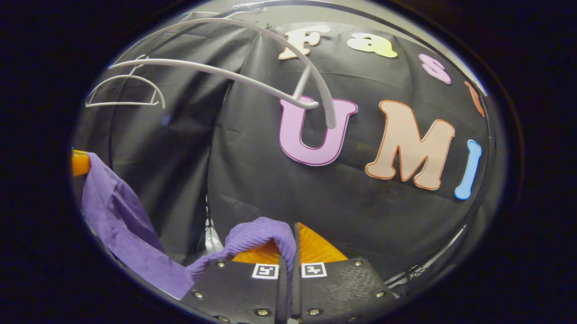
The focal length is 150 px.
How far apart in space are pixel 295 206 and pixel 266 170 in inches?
7.86

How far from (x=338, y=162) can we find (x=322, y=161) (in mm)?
57

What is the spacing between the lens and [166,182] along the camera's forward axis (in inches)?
19.20

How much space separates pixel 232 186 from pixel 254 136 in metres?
0.28

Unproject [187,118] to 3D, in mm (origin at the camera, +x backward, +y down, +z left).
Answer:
(-500, -242, 460)

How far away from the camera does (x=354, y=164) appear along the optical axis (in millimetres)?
440

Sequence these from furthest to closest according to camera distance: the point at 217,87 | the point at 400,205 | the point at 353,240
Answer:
1. the point at 217,87
2. the point at 353,240
3. the point at 400,205

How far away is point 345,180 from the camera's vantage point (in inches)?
18.18

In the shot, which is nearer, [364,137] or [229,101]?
[364,137]

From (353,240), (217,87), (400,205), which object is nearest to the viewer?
(400,205)

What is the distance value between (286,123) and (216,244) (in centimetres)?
113.7

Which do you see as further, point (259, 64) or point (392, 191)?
point (259, 64)

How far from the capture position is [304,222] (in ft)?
1.72

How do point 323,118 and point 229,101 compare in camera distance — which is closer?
point 323,118

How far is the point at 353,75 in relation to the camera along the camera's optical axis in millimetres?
391

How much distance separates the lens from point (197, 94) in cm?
48.3

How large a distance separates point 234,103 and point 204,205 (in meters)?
0.65

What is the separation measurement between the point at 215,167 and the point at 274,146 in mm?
331

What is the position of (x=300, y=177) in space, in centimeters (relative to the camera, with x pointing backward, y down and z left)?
(-52.8, 5.2, -4.1)

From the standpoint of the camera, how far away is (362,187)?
0.44 metres

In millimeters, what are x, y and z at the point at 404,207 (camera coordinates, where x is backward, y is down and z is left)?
(-377, 171, -414)

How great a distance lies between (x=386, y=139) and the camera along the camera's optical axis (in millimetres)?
371

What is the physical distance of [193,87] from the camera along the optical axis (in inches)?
17.57
